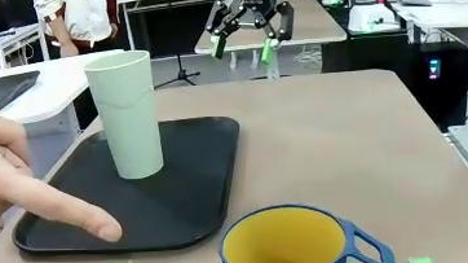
Does moving the blue mug a short way to the left in the image take it farther from the mint-green cup? no
For someone standing across from the camera and looking straight back at it, is the blue mug to the left or right of the mint-green cup? left
Assuming identical actual sizes, which would cover more pixels: the blue mug or the mint-green cup? the blue mug
Suppose a radar at the camera lens pinged once. Would the echo off the blue mug arrive after the echo off the mint-green cup? no
Rotating the picture 90 degrees counterclockwise, which would sit farther right, the blue mug or the mint-green cup? the blue mug
